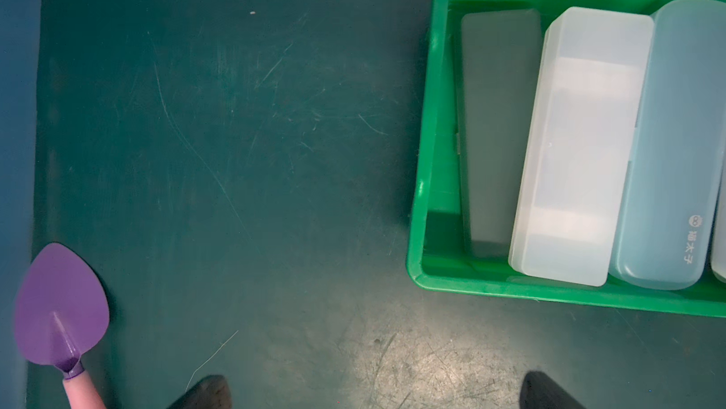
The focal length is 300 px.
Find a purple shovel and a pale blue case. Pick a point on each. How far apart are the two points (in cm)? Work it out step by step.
Purple shovel: at (62, 307), depth ~ 27.3 cm
Pale blue case: at (677, 139), depth ~ 24.4 cm
Gap across the image ~ 55.2 cm
Depth gap = 27.3 - 24.4 = 2.9 cm
Total distance = sqrt(gap across the image**2 + depth gap**2) = sqrt(55.2**2 + 2.9**2) = 55.3 cm
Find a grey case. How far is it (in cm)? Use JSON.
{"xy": [492, 126], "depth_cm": 26.1}
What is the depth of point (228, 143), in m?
0.28
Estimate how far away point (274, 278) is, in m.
0.29
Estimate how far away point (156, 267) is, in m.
0.29
